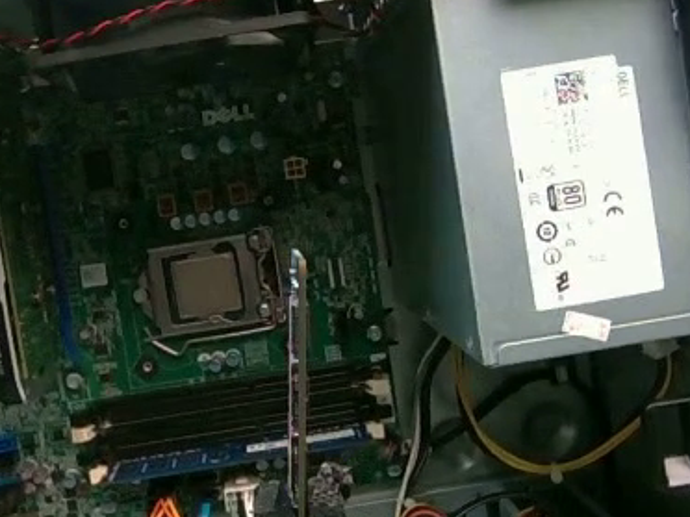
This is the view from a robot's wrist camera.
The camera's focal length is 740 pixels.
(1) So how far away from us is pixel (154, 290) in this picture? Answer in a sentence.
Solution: From the lens, pixel (154, 290) is about 36.6 cm away.
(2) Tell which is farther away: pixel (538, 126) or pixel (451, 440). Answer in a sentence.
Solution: Between pixel (538, 126) and pixel (451, 440), the greater distance from the camera belongs to pixel (451, 440).
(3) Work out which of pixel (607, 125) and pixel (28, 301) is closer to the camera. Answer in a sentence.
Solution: Between pixel (28, 301) and pixel (607, 125), the nearer to the camera turns out to be pixel (607, 125).
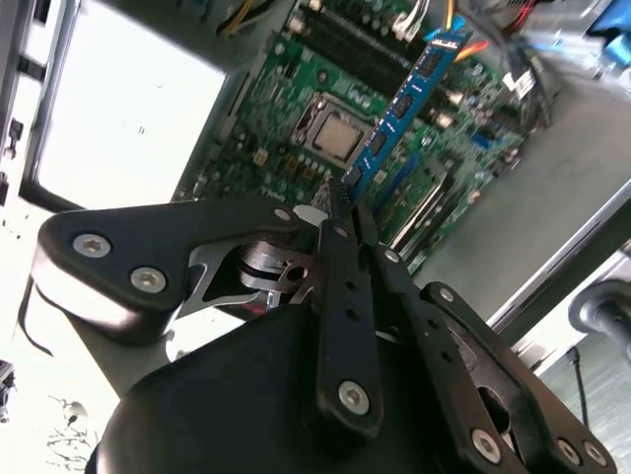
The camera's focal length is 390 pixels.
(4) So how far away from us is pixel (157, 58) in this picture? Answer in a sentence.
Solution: From the lens, pixel (157, 58) is about 20.2 cm away.
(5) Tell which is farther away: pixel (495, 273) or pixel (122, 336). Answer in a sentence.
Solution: Between pixel (495, 273) and pixel (122, 336), the greater distance from the camera belongs to pixel (495, 273).
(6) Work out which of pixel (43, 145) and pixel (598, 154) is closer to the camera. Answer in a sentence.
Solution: Between pixel (598, 154) and pixel (43, 145), the nearer to the camera turns out to be pixel (43, 145).
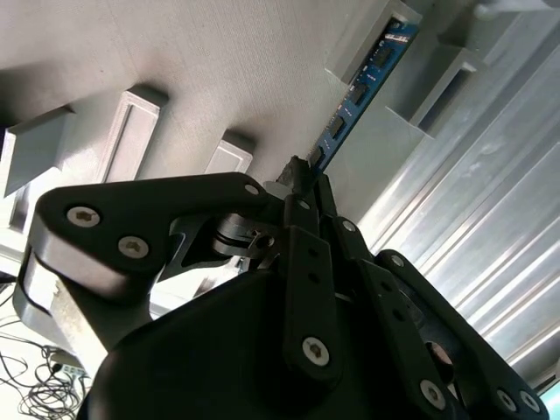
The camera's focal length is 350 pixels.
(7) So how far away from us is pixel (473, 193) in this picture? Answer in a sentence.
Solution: From the lens, pixel (473, 193) is about 19.8 cm away.
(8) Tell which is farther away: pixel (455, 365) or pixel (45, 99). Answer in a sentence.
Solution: Between pixel (455, 365) and pixel (45, 99), the greater distance from the camera belongs to pixel (45, 99).
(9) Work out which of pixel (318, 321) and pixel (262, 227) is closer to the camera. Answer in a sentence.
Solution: Between pixel (262, 227) and pixel (318, 321), the nearer to the camera turns out to be pixel (318, 321).
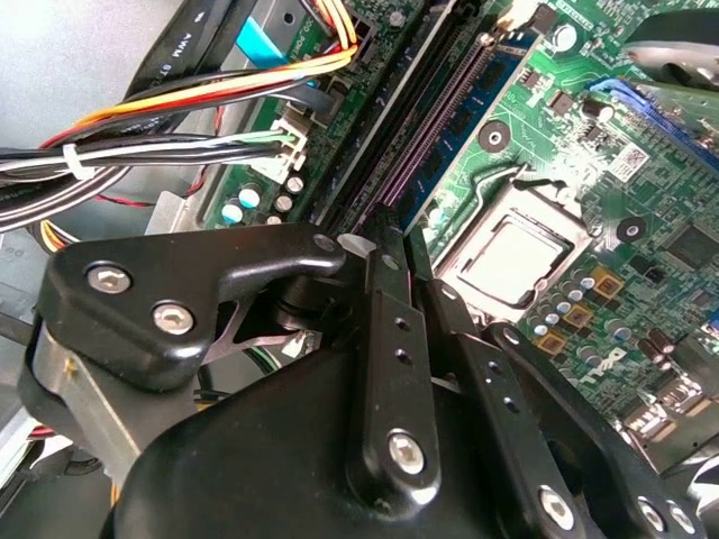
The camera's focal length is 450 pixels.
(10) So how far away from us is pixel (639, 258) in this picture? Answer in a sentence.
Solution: From the lens, pixel (639, 258) is about 19.3 cm away.
